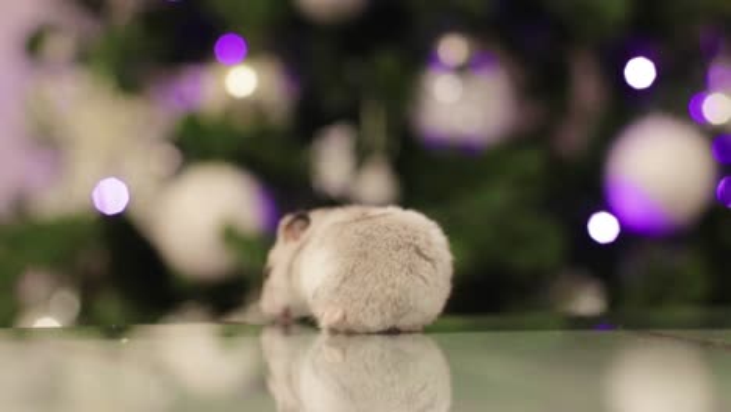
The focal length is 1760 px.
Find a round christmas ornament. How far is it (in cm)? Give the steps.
Pixel: (205, 217)
Edges: (167, 261), (246, 172)
Apparent size = √((246 − 167)² + (261 − 172)²) = 119 px
Physical size ≈ 7.7 cm
Distance = focal length × physical size / apparent size = 1760 × 7.7 / 119 = 113.9 cm
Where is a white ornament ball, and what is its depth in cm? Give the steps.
Pixel: (659, 175)
Edges: (641, 231), (677, 119)
Apparent size = √((677 − 641)² + (231 − 119)²) = 118 px
Physical size ≈ 7.9 cm
Distance = focal length × physical size / apparent size = 1760 × 7.9 / 118 = 117.8 cm
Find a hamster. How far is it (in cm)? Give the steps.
Pixel: (358, 269)
Edges: (264, 270), (452, 269)
Apparent size = √((452 − 264)² + (270 − 269)²) = 188 px
Physical size ≈ 8.4 cm
Distance = focal length × physical size / apparent size = 1760 × 8.4 / 188 = 78.6 cm
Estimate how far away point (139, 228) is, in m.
1.255
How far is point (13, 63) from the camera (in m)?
1.462
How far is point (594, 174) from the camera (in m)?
1.234
